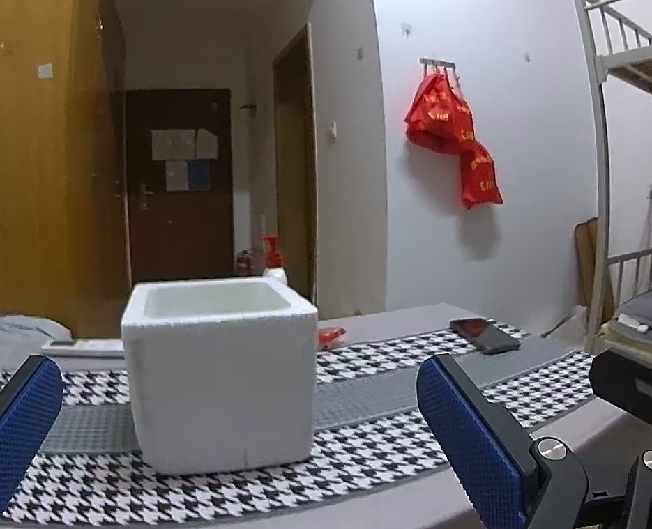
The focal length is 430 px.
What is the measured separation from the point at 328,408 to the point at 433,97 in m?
1.524

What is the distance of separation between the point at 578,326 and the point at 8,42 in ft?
10.171

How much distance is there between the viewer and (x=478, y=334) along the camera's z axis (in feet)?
2.472

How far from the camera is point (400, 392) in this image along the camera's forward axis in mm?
572

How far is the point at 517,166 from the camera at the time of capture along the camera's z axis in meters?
2.018

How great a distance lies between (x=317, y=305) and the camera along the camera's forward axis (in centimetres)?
259.2

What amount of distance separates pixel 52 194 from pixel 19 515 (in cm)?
142.8

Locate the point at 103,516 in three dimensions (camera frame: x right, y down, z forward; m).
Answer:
(-0.176, 0.223, 0.286)

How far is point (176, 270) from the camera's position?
4012 millimetres

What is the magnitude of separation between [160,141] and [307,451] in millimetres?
3949

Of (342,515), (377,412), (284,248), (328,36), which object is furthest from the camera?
(284,248)

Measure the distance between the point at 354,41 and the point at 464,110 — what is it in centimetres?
61.4

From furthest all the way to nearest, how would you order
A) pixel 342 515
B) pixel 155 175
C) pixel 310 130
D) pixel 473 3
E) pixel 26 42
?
pixel 155 175 → pixel 310 130 → pixel 473 3 → pixel 26 42 → pixel 342 515

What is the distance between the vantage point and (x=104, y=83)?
2.273 metres

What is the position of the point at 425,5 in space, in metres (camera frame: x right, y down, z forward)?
(0.523, -1.174, 1.707)

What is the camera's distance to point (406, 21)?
1.680 meters

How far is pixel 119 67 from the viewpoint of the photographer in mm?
3109

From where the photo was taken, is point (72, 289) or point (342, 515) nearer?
point (342, 515)

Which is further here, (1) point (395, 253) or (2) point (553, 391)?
(1) point (395, 253)

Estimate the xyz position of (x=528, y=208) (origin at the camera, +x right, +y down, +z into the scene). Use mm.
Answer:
(1086, -267, 2083)

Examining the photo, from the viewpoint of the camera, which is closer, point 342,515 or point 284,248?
point 342,515

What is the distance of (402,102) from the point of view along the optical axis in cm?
172.0

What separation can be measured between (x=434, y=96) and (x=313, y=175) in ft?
3.292
